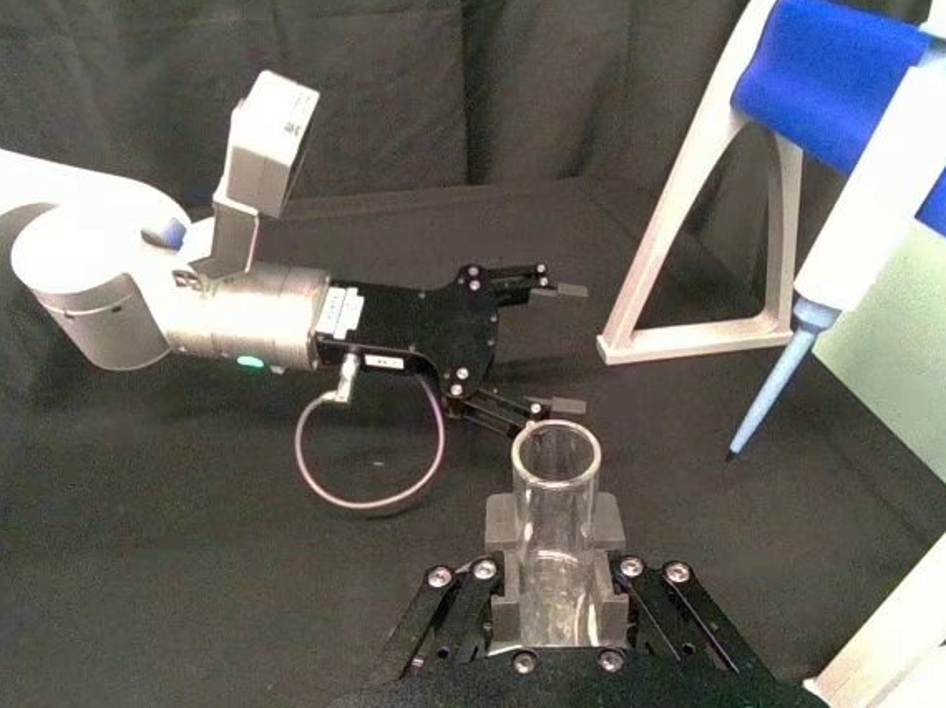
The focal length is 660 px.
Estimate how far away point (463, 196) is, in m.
0.76
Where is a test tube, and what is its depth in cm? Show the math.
Position in the image: (556, 458)
Edge pixels: (520, 533), (591, 533)
Size in pixels = 591 − 520 = 71 px
Real size ≈ 1.5 cm
Distance from the camera = focal length × real size ÷ size in pixels = 660 × 1.5 ÷ 71 = 13.9 cm
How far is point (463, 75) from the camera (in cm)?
71.1
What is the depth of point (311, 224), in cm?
70.1
